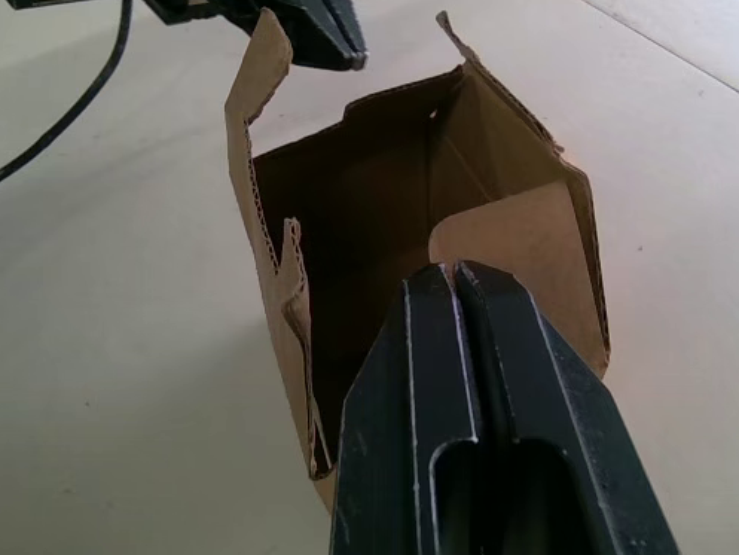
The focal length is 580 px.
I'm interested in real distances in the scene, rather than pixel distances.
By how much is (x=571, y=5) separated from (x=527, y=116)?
214 millimetres

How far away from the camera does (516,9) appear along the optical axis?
299 millimetres

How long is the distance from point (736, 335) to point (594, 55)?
0.16 meters

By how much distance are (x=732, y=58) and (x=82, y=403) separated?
29.6 centimetres

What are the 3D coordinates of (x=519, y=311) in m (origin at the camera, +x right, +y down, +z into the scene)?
(0.019, 0.004, 0.073)

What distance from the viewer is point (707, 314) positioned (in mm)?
171

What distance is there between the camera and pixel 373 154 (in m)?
0.17

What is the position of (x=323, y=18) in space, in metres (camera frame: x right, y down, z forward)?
(-0.013, -0.073, 0.161)

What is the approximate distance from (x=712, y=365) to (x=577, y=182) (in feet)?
0.30

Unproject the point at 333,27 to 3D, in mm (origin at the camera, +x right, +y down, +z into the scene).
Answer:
(-10, -70, 161)

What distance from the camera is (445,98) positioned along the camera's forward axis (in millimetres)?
157

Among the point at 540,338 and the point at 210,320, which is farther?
the point at 210,320

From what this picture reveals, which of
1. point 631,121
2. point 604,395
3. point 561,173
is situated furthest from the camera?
point 631,121

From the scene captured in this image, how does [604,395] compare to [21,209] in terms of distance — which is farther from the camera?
[21,209]

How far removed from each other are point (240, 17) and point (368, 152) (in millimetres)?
60

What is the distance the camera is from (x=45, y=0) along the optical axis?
167 mm

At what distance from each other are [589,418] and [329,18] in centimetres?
13.9

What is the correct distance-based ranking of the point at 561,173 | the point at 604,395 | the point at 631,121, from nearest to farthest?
1. the point at 604,395
2. the point at 561,173
3. the point at 631,121

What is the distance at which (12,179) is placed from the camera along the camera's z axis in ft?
0.94

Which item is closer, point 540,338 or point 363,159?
point 540,338

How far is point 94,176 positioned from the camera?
0.911ft

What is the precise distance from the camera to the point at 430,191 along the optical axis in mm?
177

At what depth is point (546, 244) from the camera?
11.0 cm
